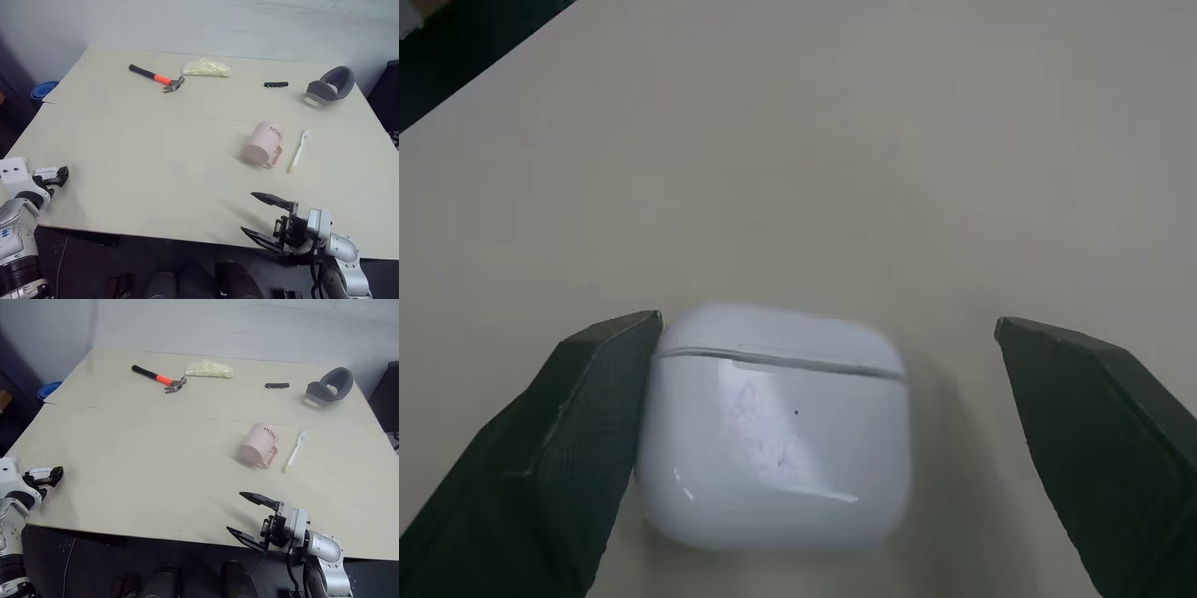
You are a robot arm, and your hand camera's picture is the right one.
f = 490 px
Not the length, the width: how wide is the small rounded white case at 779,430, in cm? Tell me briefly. About 4.5 centimeters.
